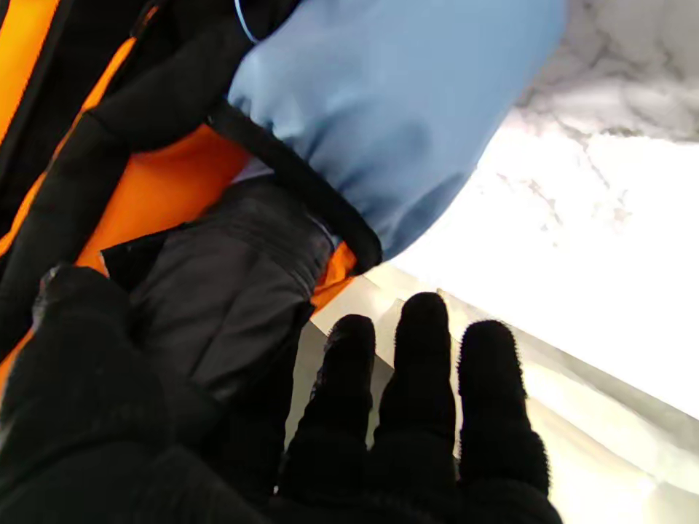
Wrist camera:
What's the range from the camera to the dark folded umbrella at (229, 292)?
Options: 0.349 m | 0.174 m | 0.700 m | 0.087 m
0.087 m
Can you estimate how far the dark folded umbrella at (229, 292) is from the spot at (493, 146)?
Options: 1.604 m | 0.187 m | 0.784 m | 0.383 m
0.187 m
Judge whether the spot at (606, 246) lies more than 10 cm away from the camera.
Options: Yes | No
Yes
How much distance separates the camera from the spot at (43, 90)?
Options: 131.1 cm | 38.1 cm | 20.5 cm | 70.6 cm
20.5 cm
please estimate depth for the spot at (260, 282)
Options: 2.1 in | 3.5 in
3.5 in
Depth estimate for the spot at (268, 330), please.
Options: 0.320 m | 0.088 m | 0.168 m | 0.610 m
0.088 m
